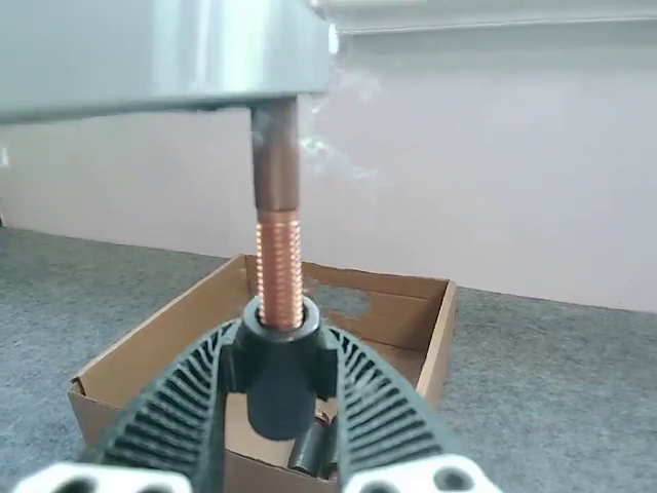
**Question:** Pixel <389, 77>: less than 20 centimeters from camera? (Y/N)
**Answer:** N.

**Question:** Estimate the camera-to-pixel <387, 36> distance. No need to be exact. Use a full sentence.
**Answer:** Pixel <387, 36> is at a depth of 40 centimeters.

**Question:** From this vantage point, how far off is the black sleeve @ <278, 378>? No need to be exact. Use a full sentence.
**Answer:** The camera is separated from the black sleeve @ <278, 378> by 11 centimeters.

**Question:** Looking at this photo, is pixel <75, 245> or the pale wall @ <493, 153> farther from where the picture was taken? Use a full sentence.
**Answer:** Between the pale wall @ <493, 153> and pixel <75, 245>, the one that lies farther from the camera is pixel <75, 245>.

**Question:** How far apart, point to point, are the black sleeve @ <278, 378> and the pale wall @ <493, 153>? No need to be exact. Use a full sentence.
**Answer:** The 3D distance between the black sleeve @ <278, 378> and the pale wall @ <493, 153> comes to 36 centimeters.

